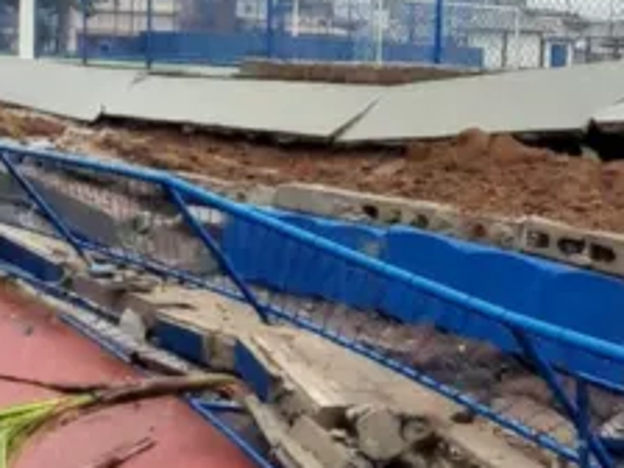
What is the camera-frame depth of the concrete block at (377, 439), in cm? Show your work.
Edges: (367, 405), (385, 464)
Actual size across the line of sight: about 21.7 cm
Size in the image = sqrt((385 - 367)^2 + (464 - 405)^2) = 62 px
Focal length: about 1170 px
Depth = focal length * actual size / size in the image = 1170 * 21.7 / 62 = 409.5 cm
